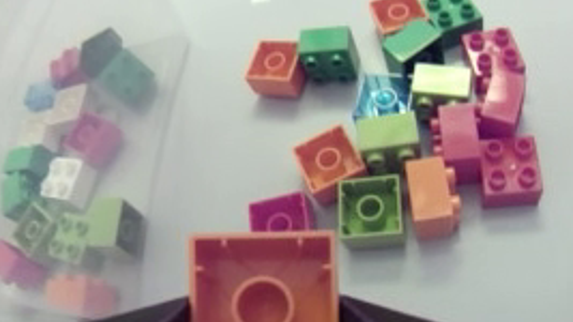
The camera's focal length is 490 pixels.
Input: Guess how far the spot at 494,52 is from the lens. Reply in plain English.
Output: From the lens, the spot at 494,52 is about 26.0 cm away.
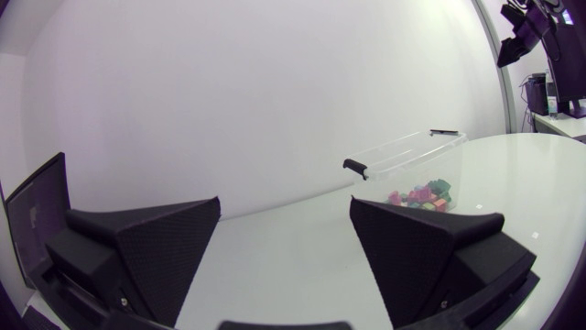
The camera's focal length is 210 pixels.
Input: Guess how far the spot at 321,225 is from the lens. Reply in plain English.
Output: From the lens, the spot at 321,225 is about 55.0 cm away.
